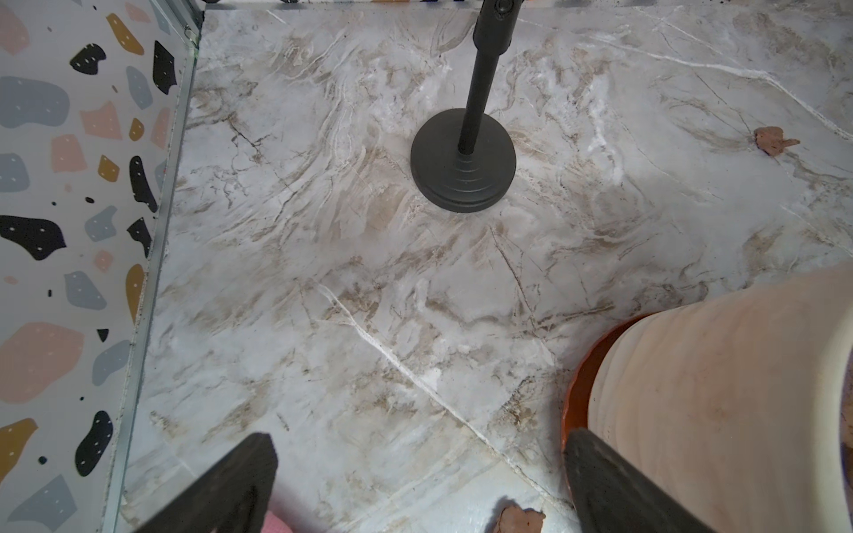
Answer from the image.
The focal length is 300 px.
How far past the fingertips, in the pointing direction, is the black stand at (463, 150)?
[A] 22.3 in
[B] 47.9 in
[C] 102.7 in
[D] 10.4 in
[D]
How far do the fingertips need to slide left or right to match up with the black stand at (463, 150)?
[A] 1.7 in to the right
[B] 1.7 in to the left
[A]
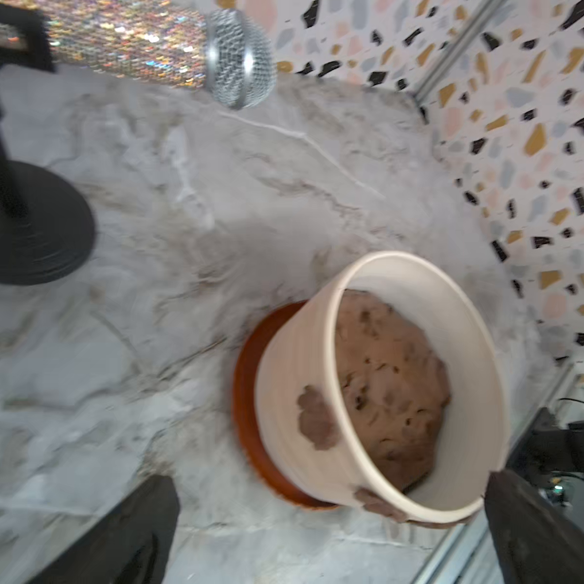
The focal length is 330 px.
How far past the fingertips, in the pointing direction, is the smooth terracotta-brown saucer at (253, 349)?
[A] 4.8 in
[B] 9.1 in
[B]
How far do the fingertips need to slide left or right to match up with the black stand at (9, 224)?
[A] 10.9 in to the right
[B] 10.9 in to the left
[B]
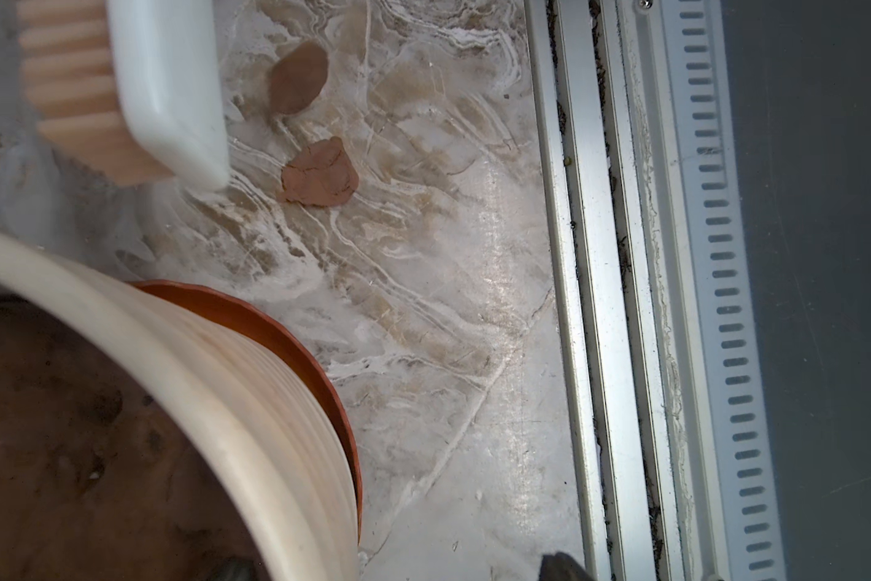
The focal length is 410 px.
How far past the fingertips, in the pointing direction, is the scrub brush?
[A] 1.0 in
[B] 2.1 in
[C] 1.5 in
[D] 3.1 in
[A]
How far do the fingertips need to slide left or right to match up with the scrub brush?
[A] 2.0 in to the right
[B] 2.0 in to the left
[B]
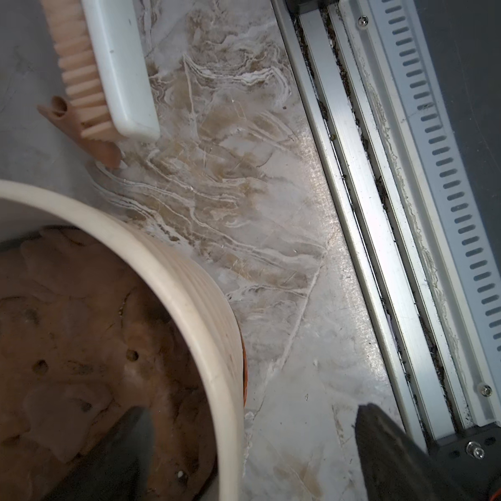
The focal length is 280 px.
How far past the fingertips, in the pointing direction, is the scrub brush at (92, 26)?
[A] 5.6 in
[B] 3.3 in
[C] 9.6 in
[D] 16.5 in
[B]
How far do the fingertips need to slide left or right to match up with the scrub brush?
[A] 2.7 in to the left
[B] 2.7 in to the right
[A]
